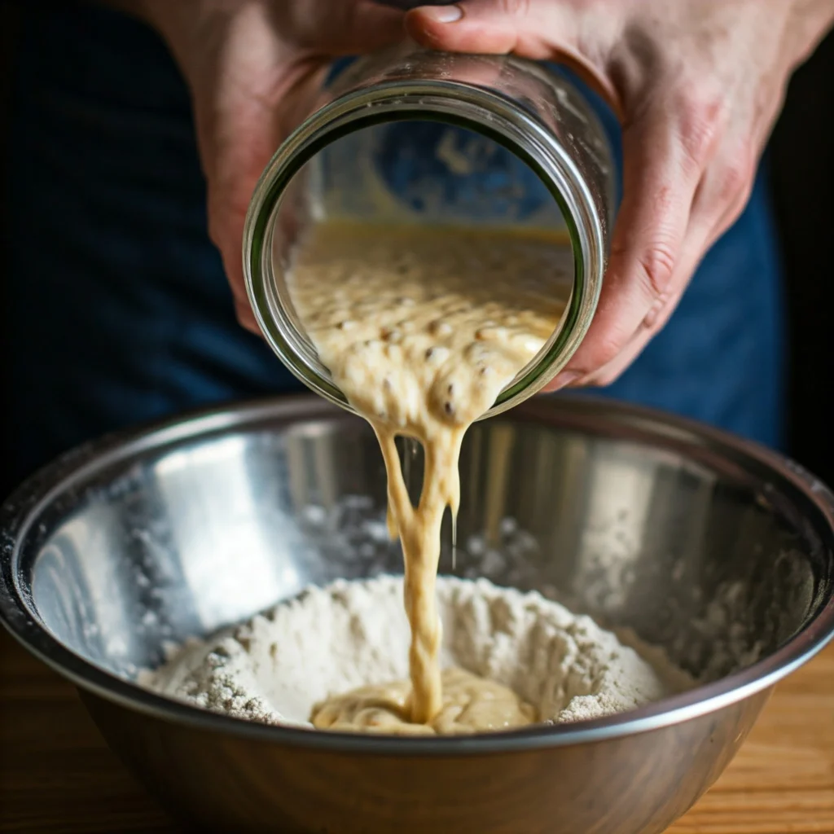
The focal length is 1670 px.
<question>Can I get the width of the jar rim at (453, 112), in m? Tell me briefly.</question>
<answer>0.093 meters wide.</answer>
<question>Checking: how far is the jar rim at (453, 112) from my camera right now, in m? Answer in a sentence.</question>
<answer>The camera is 0.436 meters from the jar rim at (453, 112).</answer>
